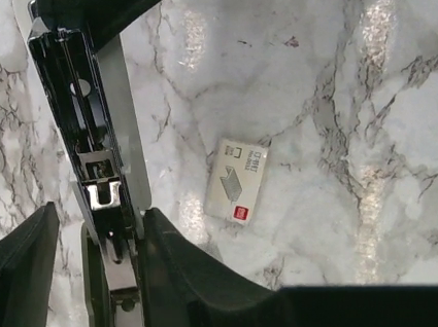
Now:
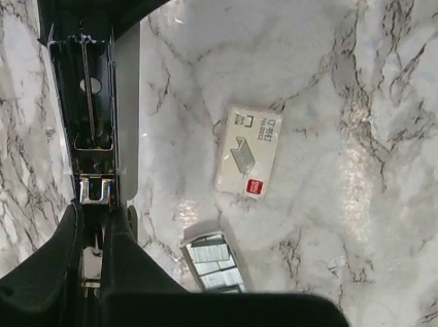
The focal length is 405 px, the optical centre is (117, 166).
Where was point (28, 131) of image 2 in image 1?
[41, 151]
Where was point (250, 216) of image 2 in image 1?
[237, 241]
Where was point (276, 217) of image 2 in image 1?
[261, 244]
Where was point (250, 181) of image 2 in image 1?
[237, 207]
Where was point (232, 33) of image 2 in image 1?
[226, 75]
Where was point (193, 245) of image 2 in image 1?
hidden
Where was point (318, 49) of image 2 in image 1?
[302, 94]
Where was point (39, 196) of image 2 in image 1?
hidden
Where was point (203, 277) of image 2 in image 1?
hidden
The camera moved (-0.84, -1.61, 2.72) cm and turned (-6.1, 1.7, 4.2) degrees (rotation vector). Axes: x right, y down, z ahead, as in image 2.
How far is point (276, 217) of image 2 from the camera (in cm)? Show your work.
Same point in image 1: (261, 244)
Lens distortion: small
Corrected for the turn = (261, 244) rotated by (6.1, -1.7, -4.2) degrees = (249, 189)
Parallax in y = 189 − 217 = -28 px
Pixels from centre = 189 − 166 = 23 px
Depth = (focal length × move down − pixels from centre × move ahead) ÷ parallax = (405 × (-1.61) − 23 × 2.72) ÷ (-28) = (-652.05 − 62.56) ÷ (-28) = -714.61 ÷ (-28) = 25.5 cm
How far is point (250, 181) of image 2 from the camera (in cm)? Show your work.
Same point in image 1: (237, 207)
Lens distortion: small
Corrected for the turn = (237, 207) rotated by (6.1, -1.7, -4.2) degrees = (225, 155)
Parallax in y = 155 − 181 = -26 px
Pixels from centre = 155 − 166 = -11 px
Depth = (focal length × move down − pixels from centre × move ahead) ÷ parallax = (405 × (-1.61) − (-11) × 2.72) ÷ (-26) = (-652.05 − (-29.92)) ÷ (-26) = -622.13 ÷ (-26) = 23.9 cm
